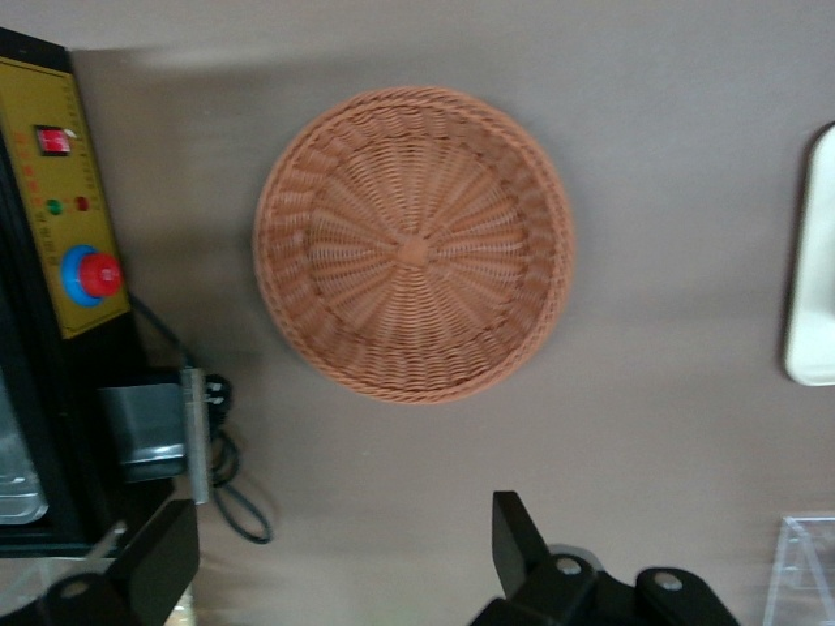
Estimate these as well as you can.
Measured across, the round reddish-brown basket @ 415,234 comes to 11.5 in.
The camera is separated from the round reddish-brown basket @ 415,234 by 19.7 in.
